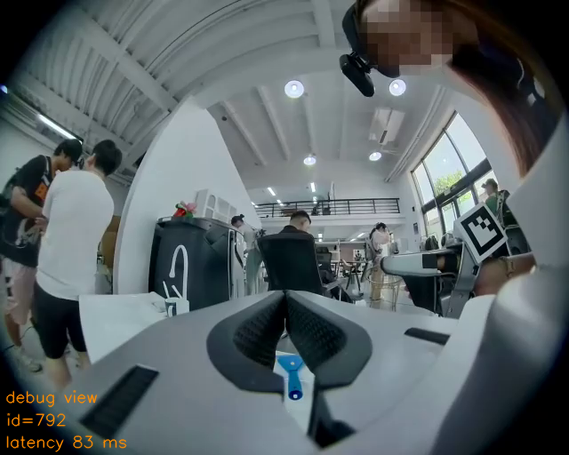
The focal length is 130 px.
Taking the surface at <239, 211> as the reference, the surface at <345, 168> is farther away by 3.06 m.
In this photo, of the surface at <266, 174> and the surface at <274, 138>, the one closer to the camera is the surface at <274, 138>.
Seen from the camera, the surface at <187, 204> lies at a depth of 0.87 m.
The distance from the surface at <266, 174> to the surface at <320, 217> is 3.83 m.
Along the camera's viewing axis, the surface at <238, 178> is 3.63 m out.
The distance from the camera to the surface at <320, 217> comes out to 6.76 m.
